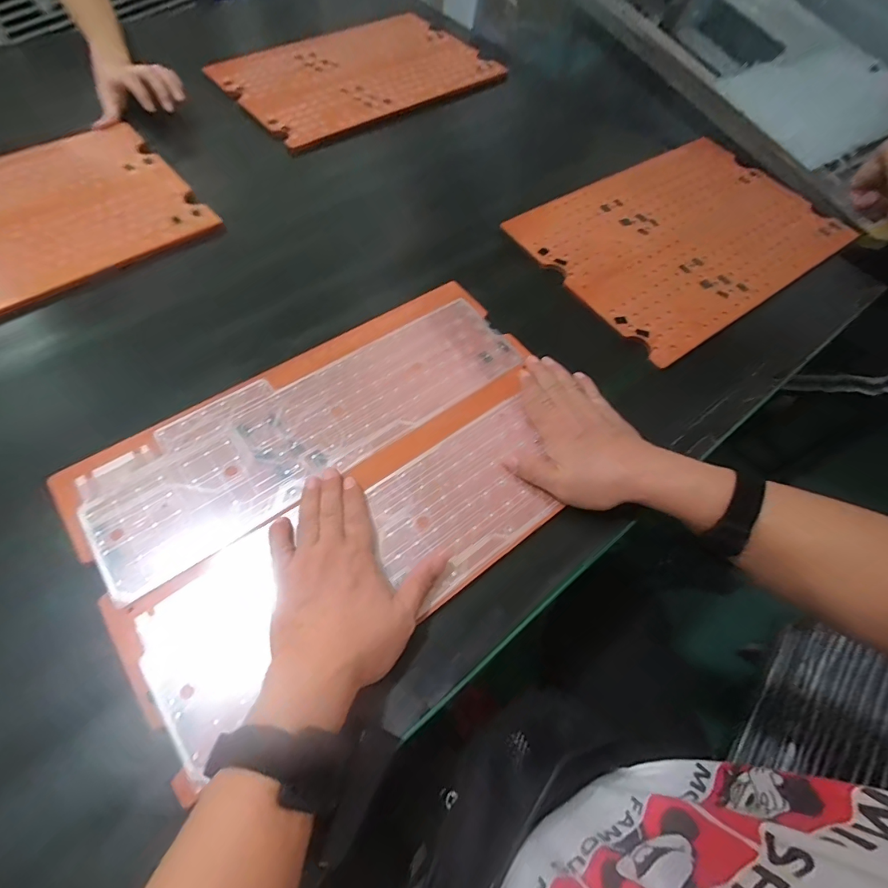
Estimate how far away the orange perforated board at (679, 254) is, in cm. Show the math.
Endpoints: (502, 224), (855, 238)
True size ≈ 46.6 cm
Size in the image = √((855 - 502)² + (238 - 224)²) = 353 px
Focal length ≈ 440 px
Depth = focal length × true size / size in the image = 440 × 46.6 / 353 = 58.1 cm
